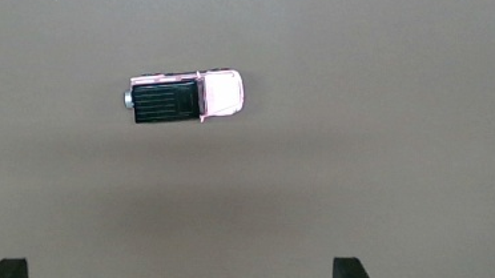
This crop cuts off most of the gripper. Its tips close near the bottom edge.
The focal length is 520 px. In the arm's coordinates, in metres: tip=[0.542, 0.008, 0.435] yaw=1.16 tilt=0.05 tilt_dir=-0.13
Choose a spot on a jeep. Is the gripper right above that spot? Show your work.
Jeep: pixel (185, 97)
Going straight down, the gripper lands at: (200, 78)
Gap right in the picture ≈ -0.017 m
Gap up in the picture ≈ -0.019 m
Picture right, in the arm's axes = (cos(yaw), sin(yaw)) = (cos(1.16), sin(1.16)) = (0.399, 0.917)
Picture up, in the arm's axes = (-sin(yaw), cos(yaw)) = (-0.917, 0.399)
Move = gap right · picture right + gap up · picture up = -0.017 · (0.399, 0.917) + (-0.019) · (-0.917, 0.399) = (0.011, -0.023) m
Goal = tip + move = (0.542, 0.008) + (0.011, -0.023) = (0.553, -0.015) m
Length of the move = √(0.011² + (-0.023)²) = 0.025 m
Lined up (within 0.02 m)? 0.025 ≥ 0.02, so no
